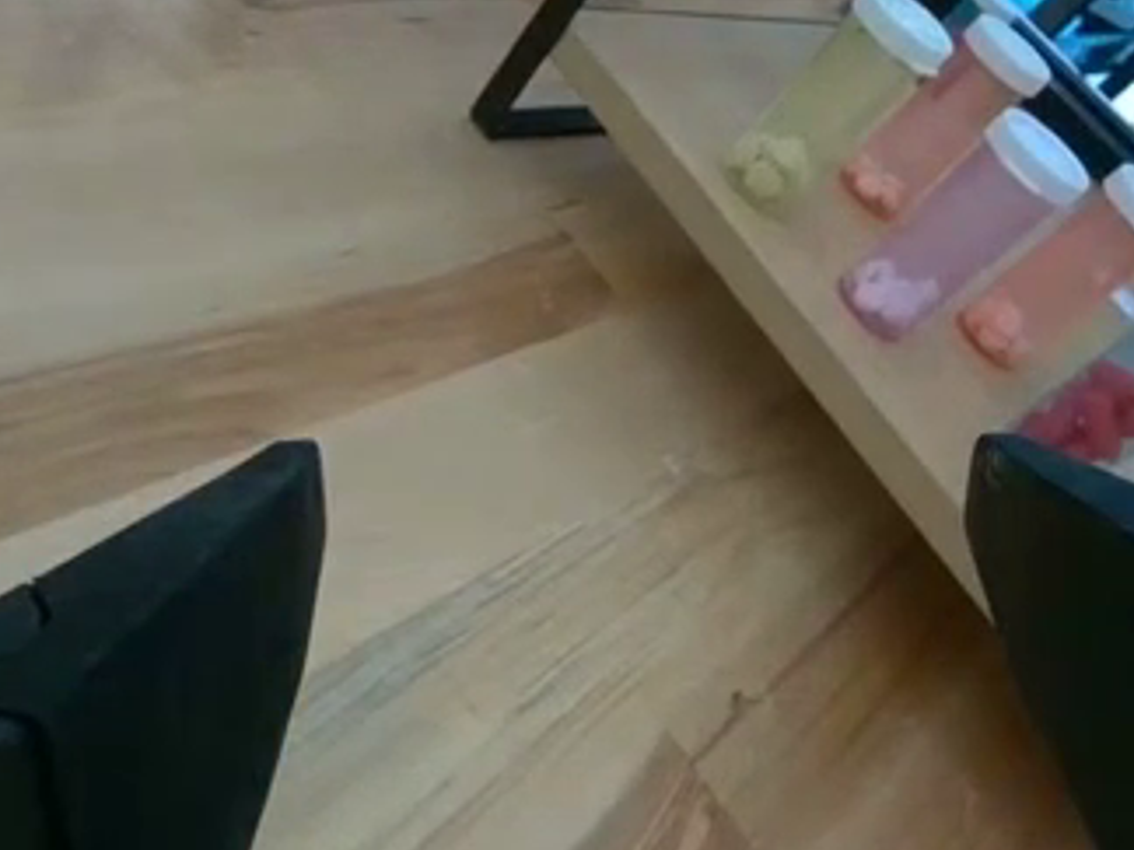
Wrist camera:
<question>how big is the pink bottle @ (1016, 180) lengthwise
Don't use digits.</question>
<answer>Sixty-five millimetres</answer>
